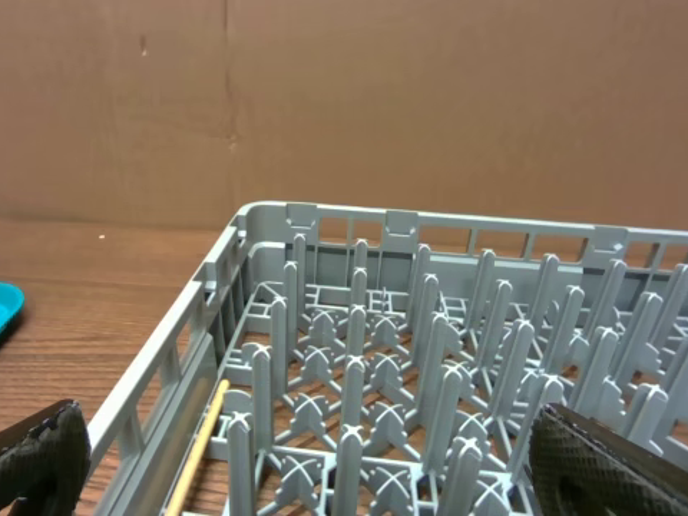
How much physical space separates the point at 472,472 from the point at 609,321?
280 mm

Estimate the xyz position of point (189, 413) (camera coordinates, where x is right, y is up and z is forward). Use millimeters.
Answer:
(-97, -98, 286)

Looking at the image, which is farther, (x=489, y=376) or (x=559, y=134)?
(x=559, y=134)

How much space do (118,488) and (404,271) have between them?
0.318 meters

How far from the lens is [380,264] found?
46.0 cm

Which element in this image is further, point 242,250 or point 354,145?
point 354,145

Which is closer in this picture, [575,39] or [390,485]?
[390,485]

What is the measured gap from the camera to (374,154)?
58.0 cm

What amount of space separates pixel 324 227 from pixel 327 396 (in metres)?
0.173

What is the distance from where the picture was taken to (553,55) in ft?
1.737

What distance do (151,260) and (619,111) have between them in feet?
1.876

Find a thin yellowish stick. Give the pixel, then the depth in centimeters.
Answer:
[199,442], 28.0 centimeters

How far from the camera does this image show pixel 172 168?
1.938 ft

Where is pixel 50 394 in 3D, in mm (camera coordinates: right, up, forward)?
(-221, -103, 332)

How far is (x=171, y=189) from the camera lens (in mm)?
604

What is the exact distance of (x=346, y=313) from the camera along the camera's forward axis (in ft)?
1.439

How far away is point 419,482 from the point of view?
0.285 m

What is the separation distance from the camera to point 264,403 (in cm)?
26.9
